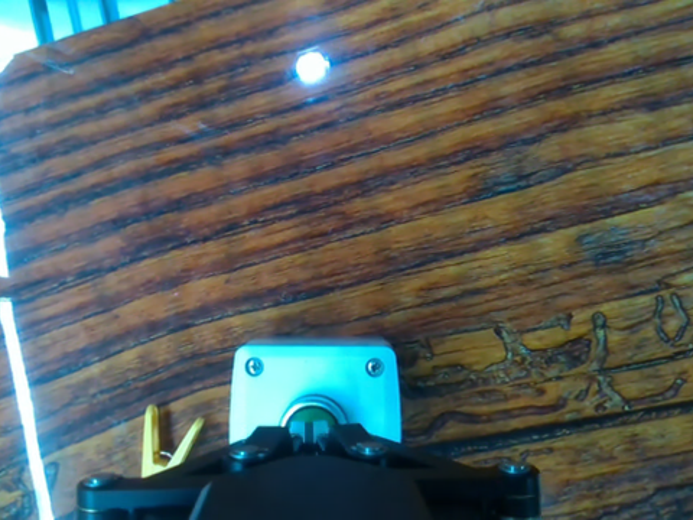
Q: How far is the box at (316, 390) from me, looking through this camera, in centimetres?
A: 27.9
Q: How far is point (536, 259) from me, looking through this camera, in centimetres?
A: 35.8
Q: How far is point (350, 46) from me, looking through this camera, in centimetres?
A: 36.5
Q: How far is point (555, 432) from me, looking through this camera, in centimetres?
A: 35.2
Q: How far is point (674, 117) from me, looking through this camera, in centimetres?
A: 36.0
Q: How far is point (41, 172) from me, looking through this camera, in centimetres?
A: 36.5
